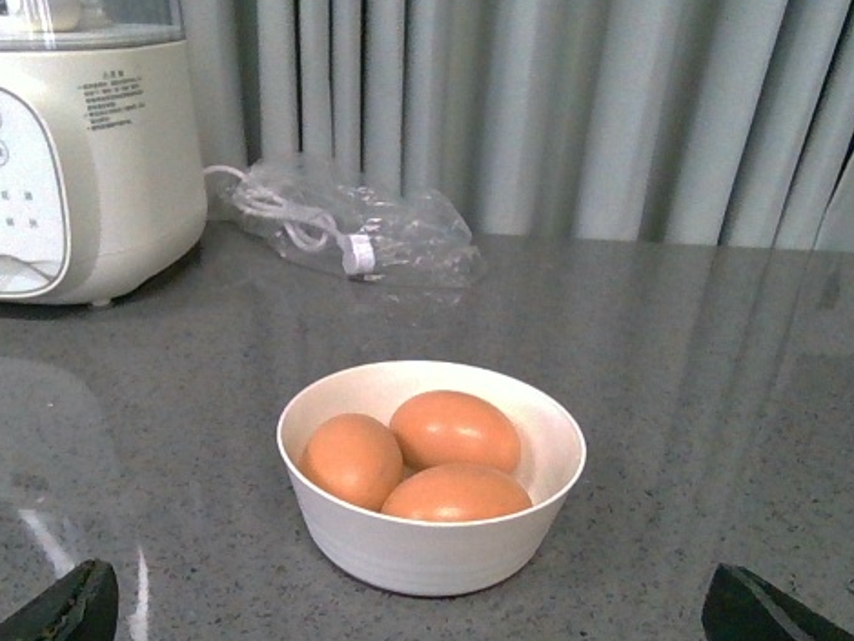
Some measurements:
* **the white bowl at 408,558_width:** 10.5cm
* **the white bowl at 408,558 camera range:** 25.0cm
